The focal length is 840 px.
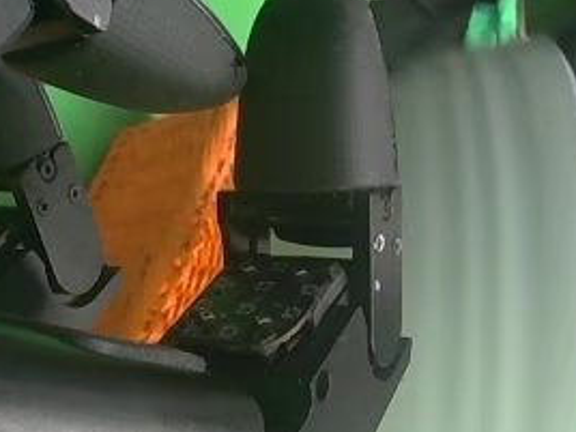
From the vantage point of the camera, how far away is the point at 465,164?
21.9 cm

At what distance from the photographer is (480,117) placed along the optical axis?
224 mm

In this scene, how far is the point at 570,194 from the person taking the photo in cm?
20.9

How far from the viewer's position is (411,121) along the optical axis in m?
0.23

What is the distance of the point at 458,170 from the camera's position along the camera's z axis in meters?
0.22

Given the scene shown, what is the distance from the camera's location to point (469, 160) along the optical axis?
0.22 meters

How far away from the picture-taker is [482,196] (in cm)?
21.5

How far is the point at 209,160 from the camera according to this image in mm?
398

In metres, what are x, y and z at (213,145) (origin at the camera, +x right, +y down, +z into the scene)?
(-0.036, -0.034, 0.401)

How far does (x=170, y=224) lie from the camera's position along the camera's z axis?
15.16 inches

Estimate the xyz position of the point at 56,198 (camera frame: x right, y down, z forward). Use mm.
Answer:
(-47, -4, 171)
